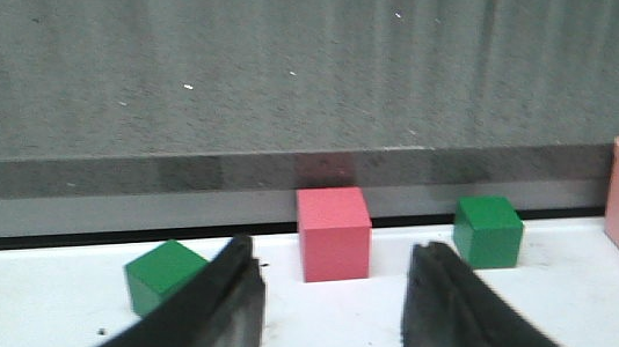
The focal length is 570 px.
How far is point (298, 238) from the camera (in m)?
0.560
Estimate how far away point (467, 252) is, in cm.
52.8
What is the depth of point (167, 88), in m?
0.630
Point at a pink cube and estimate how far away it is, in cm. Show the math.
Location: (335, 226)
Edges: (332, 189), (338, 279)
Size in the image = √((338 - 332)² + (279 - 189)²) = 90 px
Actual size ≈ 8.1 cm
Distance = focal length × actual size / size in the image = 570 × 8.1 / 90 = 51.3 cm
